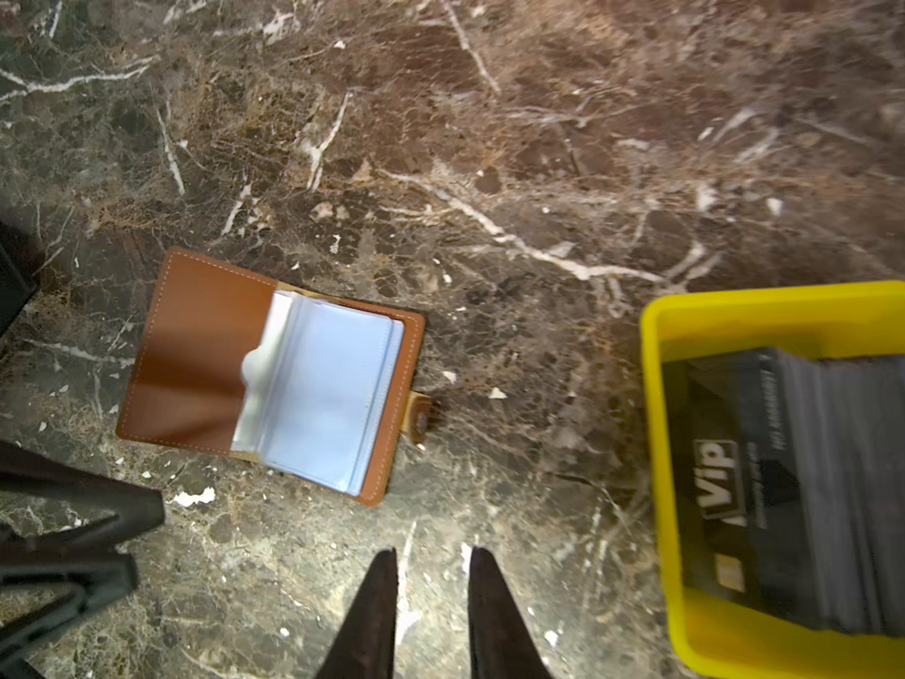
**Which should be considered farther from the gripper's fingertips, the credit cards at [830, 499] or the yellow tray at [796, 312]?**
yellow tray

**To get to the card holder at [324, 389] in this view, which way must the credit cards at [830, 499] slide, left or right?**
left

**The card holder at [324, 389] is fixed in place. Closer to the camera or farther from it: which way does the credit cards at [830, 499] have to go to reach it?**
farther

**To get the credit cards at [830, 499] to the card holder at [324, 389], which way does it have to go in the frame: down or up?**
up

